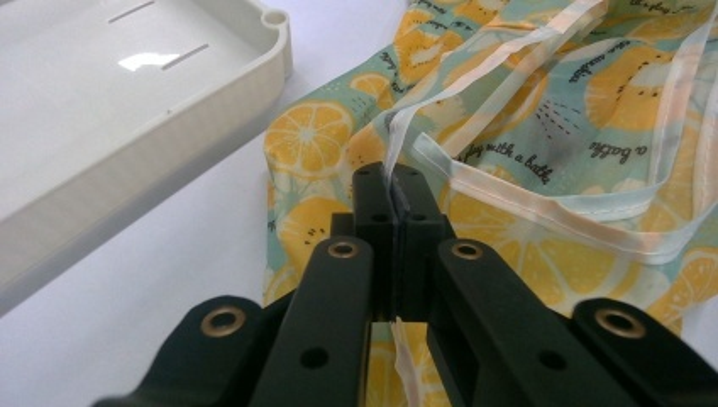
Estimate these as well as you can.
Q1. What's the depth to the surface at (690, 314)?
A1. From the viewpoint of this photo, the surface at (690, 314) is 0.186 metres away.

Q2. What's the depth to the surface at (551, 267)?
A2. From the viewpoint of this photo, the surface at (551, 267) is 0.122 metres away.

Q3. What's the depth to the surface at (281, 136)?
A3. From the viewpoint of this photo, the surface at (281, 136) is 0.160 metres away.

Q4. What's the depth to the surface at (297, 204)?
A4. From the viewpoint of this photo, the surface at (297, 204) is 0.142 metres away.

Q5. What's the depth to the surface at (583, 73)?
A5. From the viewpoint of this photo, the surface at (583, 73) is 0.151 metres away.

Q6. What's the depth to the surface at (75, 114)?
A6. From the viewpoint of this photo, the surface at (75, 114) is 0.215 metres away.

